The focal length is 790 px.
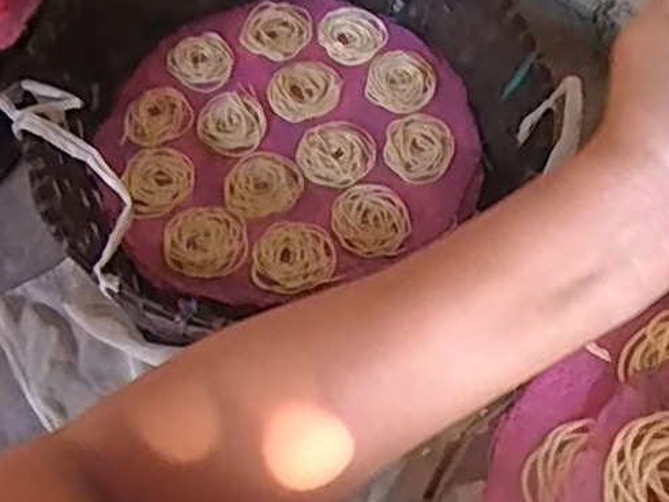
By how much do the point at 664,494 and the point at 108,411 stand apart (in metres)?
0.249

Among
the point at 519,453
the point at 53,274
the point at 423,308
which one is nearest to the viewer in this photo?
the point at 423,308

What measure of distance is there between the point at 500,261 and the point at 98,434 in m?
0.157

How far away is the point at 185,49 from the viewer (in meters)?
0.797

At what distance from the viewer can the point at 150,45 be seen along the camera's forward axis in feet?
2.662

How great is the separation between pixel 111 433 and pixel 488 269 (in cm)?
14.7

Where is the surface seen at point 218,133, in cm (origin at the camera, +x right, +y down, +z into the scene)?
(-11.1, -11.3, 75.6)

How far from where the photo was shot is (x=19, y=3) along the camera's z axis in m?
0.648

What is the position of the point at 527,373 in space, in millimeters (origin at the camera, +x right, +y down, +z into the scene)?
(70, 44, 289)

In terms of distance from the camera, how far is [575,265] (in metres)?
0.277

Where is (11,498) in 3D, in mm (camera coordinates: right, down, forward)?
(-113, 87, 283)

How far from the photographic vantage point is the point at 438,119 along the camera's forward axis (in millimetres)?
759

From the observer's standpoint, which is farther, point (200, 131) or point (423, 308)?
point (200, 131)

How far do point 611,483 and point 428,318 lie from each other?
0.154 metres

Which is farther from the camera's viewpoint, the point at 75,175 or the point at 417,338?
the point at 75,175

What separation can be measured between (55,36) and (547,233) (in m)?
0.588

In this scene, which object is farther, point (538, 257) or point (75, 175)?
point (75, 175)

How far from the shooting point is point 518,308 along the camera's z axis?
279 mm

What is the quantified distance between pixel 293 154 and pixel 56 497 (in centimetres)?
49.8

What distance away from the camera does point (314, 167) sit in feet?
2.411

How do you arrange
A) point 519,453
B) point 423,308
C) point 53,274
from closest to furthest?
1. point 423,308
2. point 519,453
3. point 53,274

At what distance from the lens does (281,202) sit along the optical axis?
72.3 centimetres

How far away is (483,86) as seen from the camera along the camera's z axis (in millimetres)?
747
